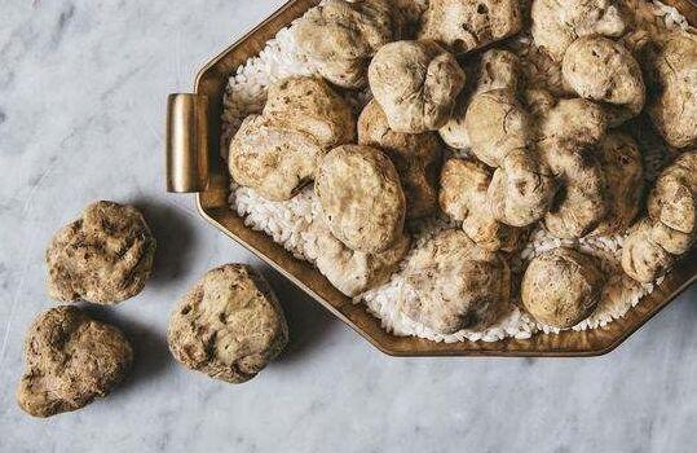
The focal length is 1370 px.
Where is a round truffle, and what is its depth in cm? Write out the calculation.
Location: (228, 325)
Opposite edges: (180, 361), (272, 291)
Size in the image = sqrt((272 - 180)^2 + (361 - 291)^2) = 116 px
Real size: about 7.0 cm
Distance from the camera = focal length * real size / size in the image = 1370 * 7.0 / 116 = 82.7 cm
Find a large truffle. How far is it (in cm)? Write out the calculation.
Location: (510, 157)
Opposite edges: (488, 91), (532, 223)
Size in the image = sqrt((532 - 488)^2 + (223 - 91)^2) = 139 px
Real size: about 7.5 cm
Distance from the camera = focal length * real size / size in the image = 1370 * 7.5 / 139 = 73.9 cm
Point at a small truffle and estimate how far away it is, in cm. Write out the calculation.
Location: (290, 137)
Opposite edges: (243, 184), (335, 92)
Size in the image = sqrt((335 - 243)^2 + (184 - 92)^2) = 130 px
Real size: about 7.5 cm
Distance from the camera = focal length * real size / size in the image = 1370 * 7.5 / 130 = 79.0 cm
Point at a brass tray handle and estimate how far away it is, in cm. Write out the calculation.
Location: (186, 143)
Opposite edges: (186, 192), (188, 93)
Size in the image = sqrt((188 - 186)^2 + (192 - 93)^2) = 99 px
Real size: about 5.7 cm
Distance from the camera = focal length * real size / size in the image = 1370 * 5.7 / 99 = 78.9 cm
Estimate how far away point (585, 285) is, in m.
0.764
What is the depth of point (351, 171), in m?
0.759
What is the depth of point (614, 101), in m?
0.745
